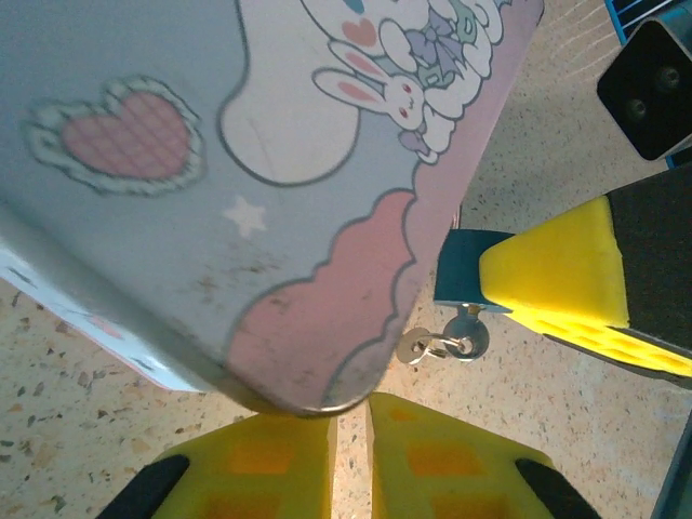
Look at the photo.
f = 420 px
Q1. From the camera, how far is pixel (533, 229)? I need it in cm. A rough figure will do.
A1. It's roughly 12 centimetres from the lens.

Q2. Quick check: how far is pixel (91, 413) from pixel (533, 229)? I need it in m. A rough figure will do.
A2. They're about 0.13 metres apart.

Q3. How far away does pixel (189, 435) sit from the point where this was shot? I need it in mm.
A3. Pixel (189, 435) sits about 118 millimetres away.

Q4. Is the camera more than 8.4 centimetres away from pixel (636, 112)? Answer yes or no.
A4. Yes

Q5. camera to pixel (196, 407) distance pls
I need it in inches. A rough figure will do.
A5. Approximately 5 inches.

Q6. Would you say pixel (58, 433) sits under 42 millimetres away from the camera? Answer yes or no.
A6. No

